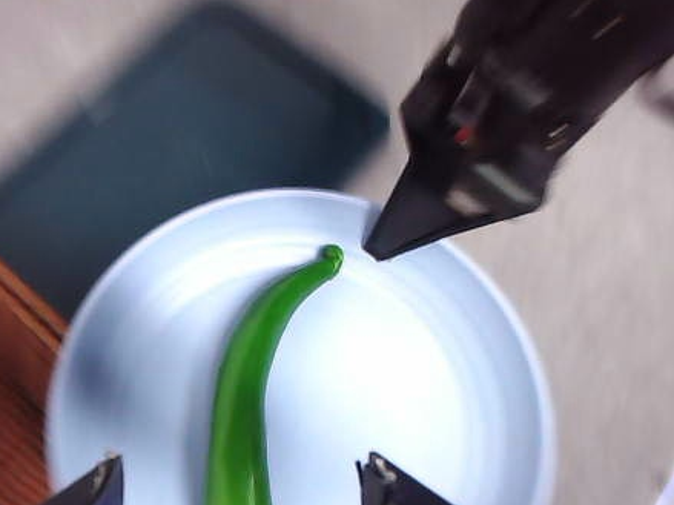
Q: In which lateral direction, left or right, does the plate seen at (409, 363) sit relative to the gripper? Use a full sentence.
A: The side of the gripper that the plate seen at (409, 363) is on is the right.
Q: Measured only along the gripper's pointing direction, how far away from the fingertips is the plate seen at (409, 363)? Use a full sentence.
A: Moving straight along its axis, the tool tip reaches the level of the plate seen at (409, 363) after 8.2 inches.
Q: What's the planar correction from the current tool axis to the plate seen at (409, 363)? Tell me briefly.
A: You'd move 3.2 inches right and 2.5 inches down.
